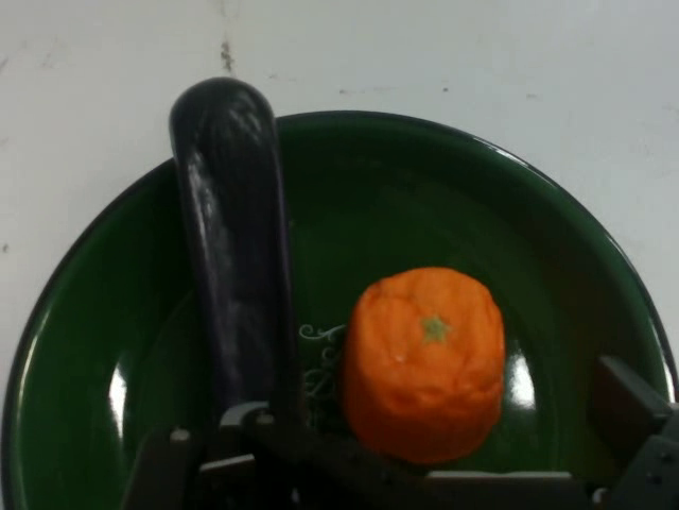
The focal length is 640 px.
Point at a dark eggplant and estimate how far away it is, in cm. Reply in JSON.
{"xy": [234, 256], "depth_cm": 21.4}
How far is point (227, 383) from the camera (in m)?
0.207
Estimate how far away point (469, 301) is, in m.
0.206
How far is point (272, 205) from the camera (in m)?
0.219
